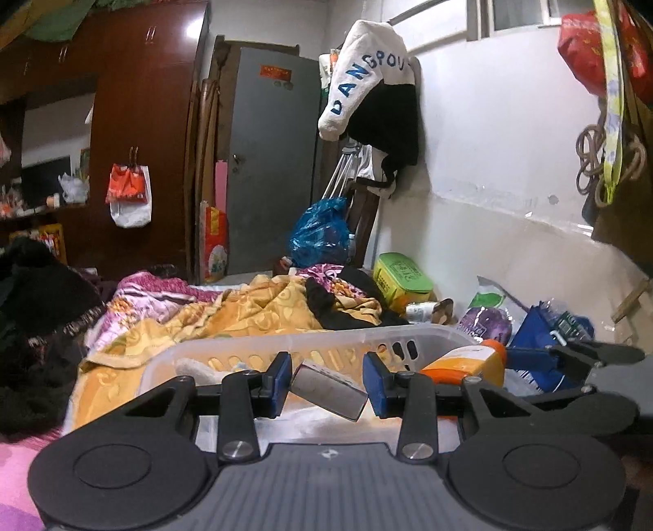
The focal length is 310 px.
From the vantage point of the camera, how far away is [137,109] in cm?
154.5

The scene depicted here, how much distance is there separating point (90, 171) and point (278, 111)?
5.146 ft

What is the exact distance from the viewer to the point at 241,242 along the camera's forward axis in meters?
2.514

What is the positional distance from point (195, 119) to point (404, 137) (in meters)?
1.692

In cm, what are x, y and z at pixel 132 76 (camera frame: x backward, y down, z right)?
(-141.4, -150.9, -137.3)

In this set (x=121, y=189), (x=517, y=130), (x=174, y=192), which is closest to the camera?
(x=517, y=130)

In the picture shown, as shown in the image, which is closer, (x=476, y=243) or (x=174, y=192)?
(x=476, y=243)

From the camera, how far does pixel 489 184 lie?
2.880ft

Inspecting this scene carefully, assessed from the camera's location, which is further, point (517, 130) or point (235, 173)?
point (235, 173)

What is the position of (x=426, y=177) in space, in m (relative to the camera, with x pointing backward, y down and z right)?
(-1.186, -0.480, 0.426)

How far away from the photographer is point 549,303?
0.652 metres

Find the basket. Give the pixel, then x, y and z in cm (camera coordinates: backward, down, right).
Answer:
(408, 339), at (-27.8, 4.7, 7.8)

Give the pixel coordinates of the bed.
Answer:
(245,315)

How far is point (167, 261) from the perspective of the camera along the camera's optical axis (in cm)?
207.6

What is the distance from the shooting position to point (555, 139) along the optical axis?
0.603 metres

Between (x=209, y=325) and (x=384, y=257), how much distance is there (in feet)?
2.518

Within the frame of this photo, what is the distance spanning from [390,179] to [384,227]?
29.1 cm

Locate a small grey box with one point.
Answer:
(327, 388)

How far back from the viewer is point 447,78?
0.955 metres

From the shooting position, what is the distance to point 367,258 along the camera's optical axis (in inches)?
67.21
